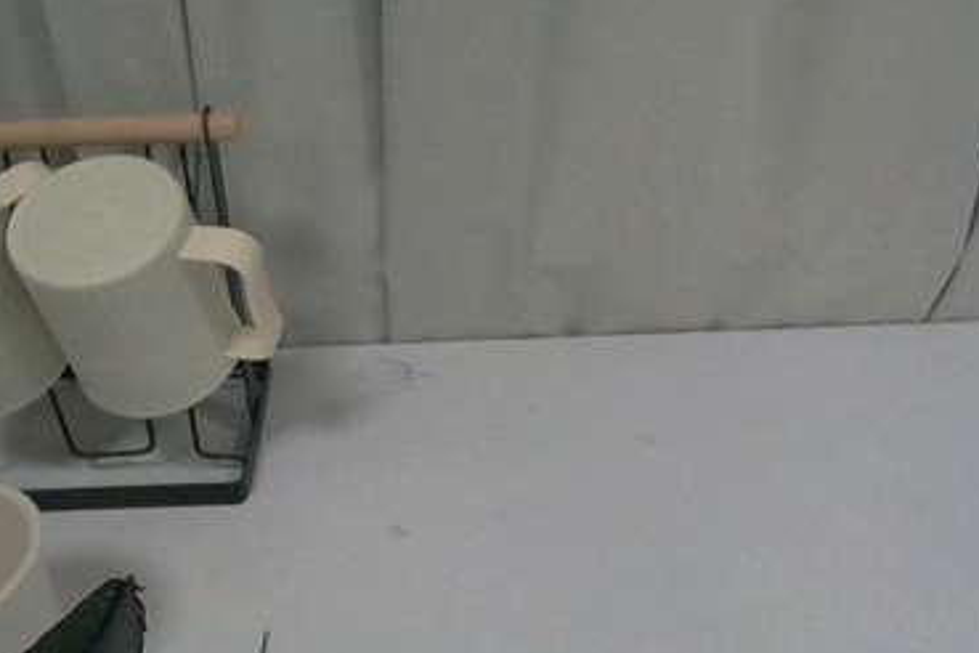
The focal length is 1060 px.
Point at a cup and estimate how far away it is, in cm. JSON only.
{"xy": [120, 269], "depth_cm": 42.3}
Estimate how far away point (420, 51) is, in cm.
52.4
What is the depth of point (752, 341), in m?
0.65
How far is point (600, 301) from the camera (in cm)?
63.8
